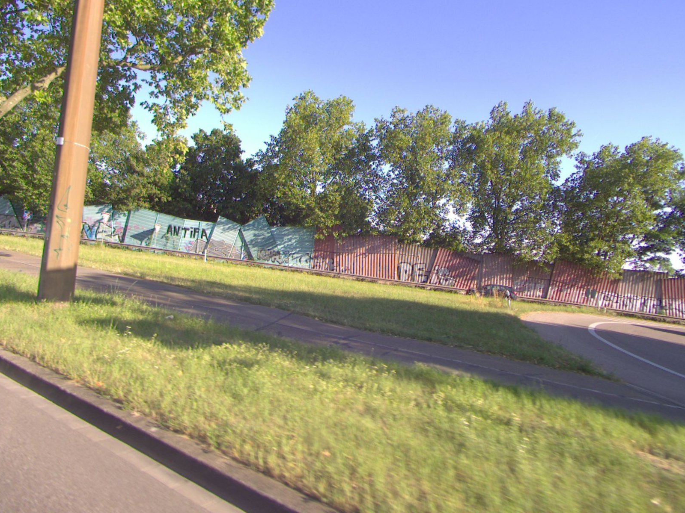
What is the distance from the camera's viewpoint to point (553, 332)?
16.4 meters

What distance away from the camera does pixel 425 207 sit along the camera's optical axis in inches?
1616

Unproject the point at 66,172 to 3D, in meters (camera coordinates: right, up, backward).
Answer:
(-4.56, 1.34, -7.15)

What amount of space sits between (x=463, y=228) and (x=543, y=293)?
35.7 ft

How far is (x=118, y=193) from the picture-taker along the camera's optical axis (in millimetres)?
47628

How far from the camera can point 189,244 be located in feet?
151

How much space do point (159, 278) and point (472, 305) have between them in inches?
602

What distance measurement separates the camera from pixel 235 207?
46480 millimetres

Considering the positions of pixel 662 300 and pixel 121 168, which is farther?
pixel 121 168

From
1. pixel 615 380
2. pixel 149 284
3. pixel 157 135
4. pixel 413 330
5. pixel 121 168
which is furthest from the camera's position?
pixel 121 168

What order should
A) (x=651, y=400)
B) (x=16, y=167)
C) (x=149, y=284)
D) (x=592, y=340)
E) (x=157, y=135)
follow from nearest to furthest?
(x=651, y=400)
(x=157, y=135)
(x=149, y=284)
(x=592, y=340)
(x=16, y=167)

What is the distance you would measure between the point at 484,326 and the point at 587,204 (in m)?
33.2

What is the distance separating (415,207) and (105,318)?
127ft

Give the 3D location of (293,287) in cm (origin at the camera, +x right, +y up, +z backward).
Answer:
(-231, -140, -1995)

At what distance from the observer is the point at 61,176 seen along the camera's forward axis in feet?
23.4

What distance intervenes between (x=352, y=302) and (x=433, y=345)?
6811mm

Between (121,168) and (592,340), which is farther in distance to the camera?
(121,168)

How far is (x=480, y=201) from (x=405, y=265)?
966 cm

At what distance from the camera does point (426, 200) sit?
41.9 m

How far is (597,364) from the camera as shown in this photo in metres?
10.5

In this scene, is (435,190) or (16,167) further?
(16,167)

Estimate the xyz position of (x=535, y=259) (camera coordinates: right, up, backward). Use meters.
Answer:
(20.60, -0.28, -44.56)

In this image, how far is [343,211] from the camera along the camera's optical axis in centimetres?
4293
